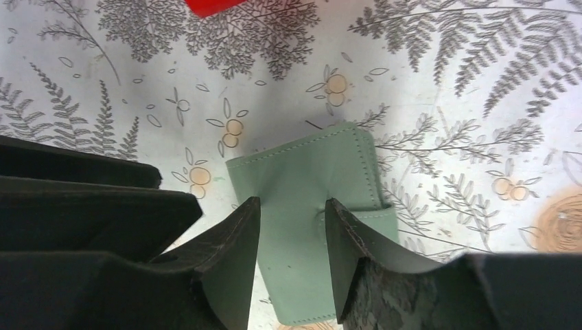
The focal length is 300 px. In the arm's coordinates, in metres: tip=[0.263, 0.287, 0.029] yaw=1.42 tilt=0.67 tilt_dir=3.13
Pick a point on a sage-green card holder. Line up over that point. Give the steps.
Sage-green card holder: pixel (320, 168)
Going straight down, the gripper lands at: (293, 201)
Error right in the image: about 0.013 m
Error up in the image: about 0.018 m
Image right, in the arm's axes = (cos(yaw), sin(yaw)) = (cos(1.42), sin(1.42)) = (0.150, 0.989)
Image up, in the arm's axes = (-sin(yaw), cos(yaw)) = (-0.989, 0.150)
Move = error right * image right + error up * image up = 0.013 * (0.150, 0.989) + 0.018 * (-0.989, 0.150) = (-0.016, 0.016) m
New position = tip + move = (0.263, 0.287) + (-0.016, 0.016) = (0.247, 0.303) m
Length of the move = sqrt((-0.016)^2 + 0.016^2) = 0.023 m
Lined up to begin with (within 0.02 m)? 0.023 >= 0.02, so no
